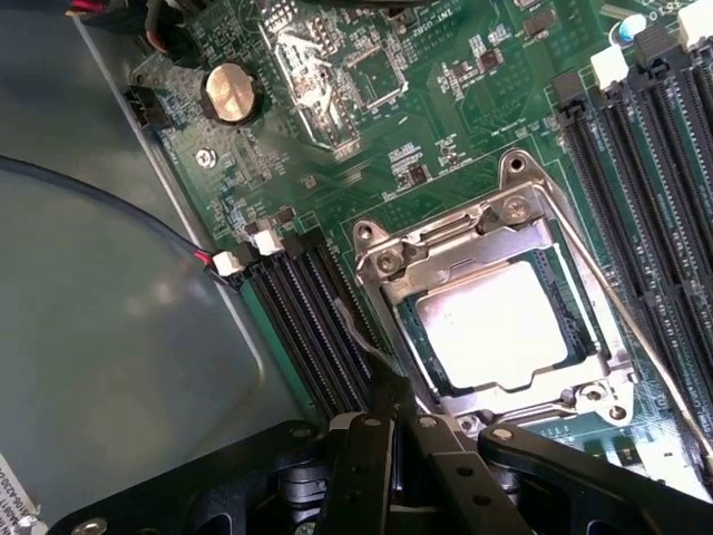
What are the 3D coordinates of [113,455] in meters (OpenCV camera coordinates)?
(-0.067, 0.051, 0.120)

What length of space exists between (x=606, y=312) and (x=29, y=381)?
0.556 ft

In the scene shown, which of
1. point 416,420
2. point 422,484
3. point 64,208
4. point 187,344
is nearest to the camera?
point 422,484

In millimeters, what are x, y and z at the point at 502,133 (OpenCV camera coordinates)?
(47, -45, 140)

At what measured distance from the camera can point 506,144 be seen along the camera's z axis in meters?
0.14

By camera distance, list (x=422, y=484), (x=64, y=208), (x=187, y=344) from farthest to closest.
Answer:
(x=187, y=344) > (x=64, y=208) > (x=422, y=484)

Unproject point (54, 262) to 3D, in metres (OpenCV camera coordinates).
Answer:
(-0.087, -0.003, 0.125)

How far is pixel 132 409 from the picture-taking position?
0.13m

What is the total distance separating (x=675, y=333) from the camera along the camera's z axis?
13.9 centimetres

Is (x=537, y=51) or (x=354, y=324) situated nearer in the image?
(x=537, y=51)

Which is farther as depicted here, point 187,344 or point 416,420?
point 187,344

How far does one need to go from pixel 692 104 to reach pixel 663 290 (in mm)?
55

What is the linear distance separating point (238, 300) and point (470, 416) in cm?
10.4

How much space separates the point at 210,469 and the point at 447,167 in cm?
11.4

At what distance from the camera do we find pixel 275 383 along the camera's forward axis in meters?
0.19

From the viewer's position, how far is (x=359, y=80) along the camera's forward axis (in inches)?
5.85

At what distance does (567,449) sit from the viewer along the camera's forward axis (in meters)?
0.10

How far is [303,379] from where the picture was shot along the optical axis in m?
0.19

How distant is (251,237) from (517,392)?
0.387ft

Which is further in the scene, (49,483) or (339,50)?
(339,50)

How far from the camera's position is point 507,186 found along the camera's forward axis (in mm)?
143

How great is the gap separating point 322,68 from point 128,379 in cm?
12.0

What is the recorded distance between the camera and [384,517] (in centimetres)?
7.2
